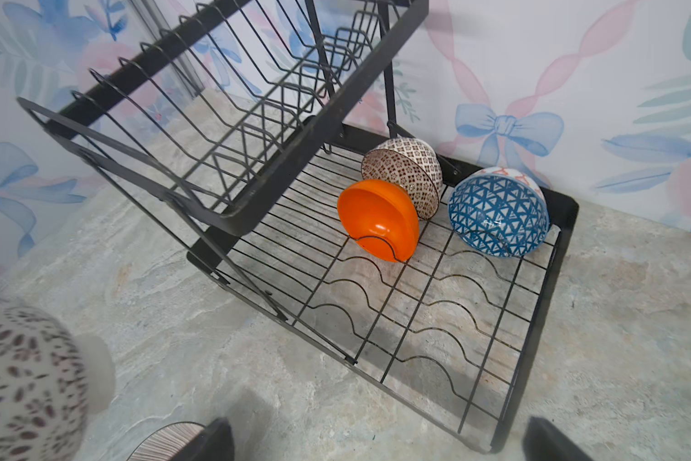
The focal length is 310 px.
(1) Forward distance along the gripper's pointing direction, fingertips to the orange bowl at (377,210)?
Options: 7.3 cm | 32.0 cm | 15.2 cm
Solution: 32.0 cm
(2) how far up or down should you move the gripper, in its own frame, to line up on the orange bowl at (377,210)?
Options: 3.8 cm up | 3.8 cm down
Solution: 3.8 cm down
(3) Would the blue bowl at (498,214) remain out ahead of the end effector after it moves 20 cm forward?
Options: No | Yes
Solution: Yes
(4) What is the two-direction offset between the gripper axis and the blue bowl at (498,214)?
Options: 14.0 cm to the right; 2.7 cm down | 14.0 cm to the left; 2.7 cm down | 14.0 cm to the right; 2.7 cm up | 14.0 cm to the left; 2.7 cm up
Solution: 14.0 cm to the right; 2.7 cm down
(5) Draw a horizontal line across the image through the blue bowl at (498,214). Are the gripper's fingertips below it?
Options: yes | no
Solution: yes
